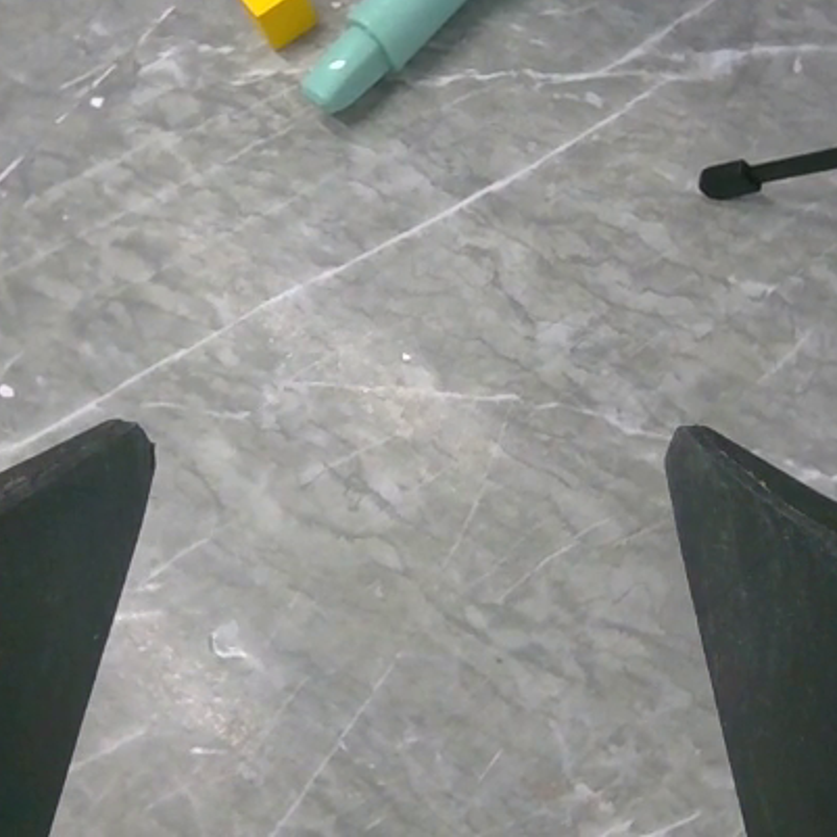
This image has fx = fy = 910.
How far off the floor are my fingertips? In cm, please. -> roughly 18.9 centimeters
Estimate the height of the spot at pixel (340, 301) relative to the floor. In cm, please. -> roughly 0.0 centimeters
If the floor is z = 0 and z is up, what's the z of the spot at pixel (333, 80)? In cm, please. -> roughly 2.2 centimeters
